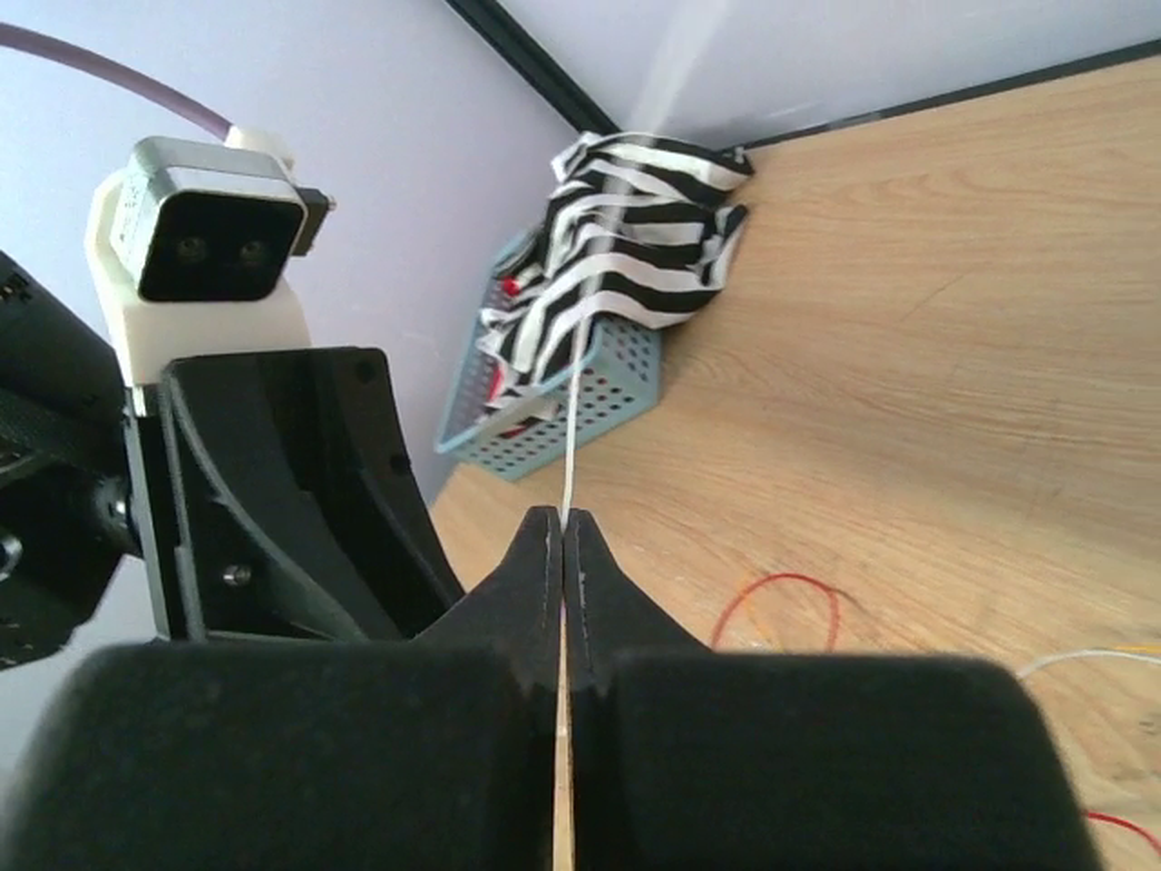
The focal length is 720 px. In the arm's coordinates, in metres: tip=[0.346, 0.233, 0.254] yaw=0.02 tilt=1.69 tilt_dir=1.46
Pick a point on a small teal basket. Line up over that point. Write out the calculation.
Small teal basket: at (623, 362)
Where the gripper would land: (1055, 838)
Offset right in the picture ≈ -0.125 m
Offset up in the picture ≈ 0.365 m
Picture right, in the arm's axes = (cos(yaw), sin(yaw)) = (cos(0.02), sin(0.02)) = (1.000, 0.020)
Picture up, in the arm's axes = (-sin(yaw), cos(yaw)) = (-0.020, 1.000)
Move = offset right * picture right + offset up * picture up = -0.125 * (1.000, 0.020) + 0.365 * (-0.020, 1.000) = (-0.132, 0.362) m
Target = tip + move = (0.346, 0.233) + (-0.132, 0.362) = (0.214, 0.595) m
Length of the move = sqrt((-0.132)^2 + 0.362^2) = 0.385 m
Lined up to begin with (within 0.02 m)? 0.385 >= 0.02, so no
